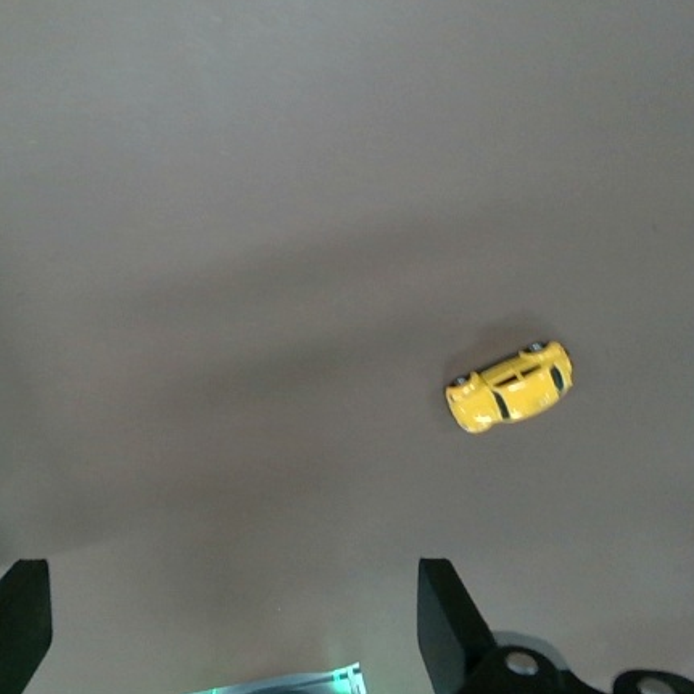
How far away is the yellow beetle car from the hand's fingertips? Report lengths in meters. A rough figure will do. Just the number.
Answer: 0.40
